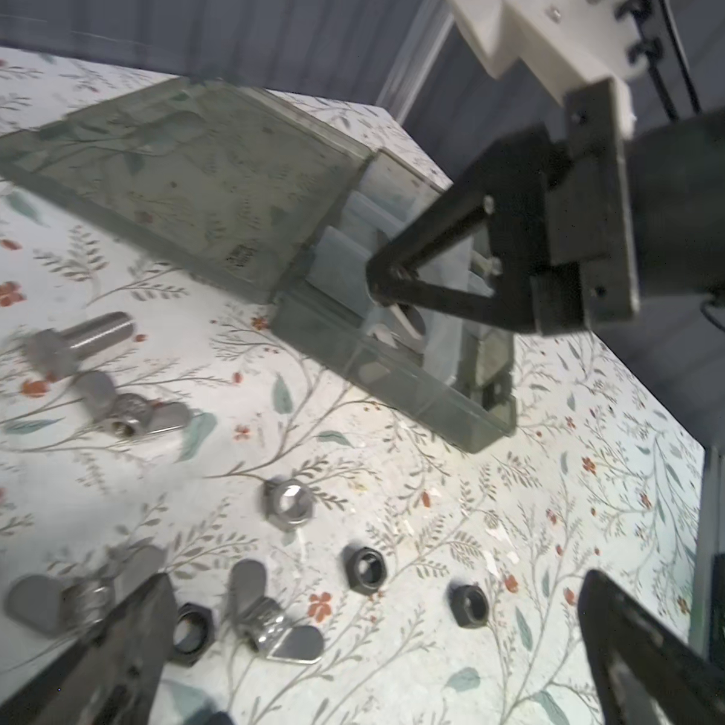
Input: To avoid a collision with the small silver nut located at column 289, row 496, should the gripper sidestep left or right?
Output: right
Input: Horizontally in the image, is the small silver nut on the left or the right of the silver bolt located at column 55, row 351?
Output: right
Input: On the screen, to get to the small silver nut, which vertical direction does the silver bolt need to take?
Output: down
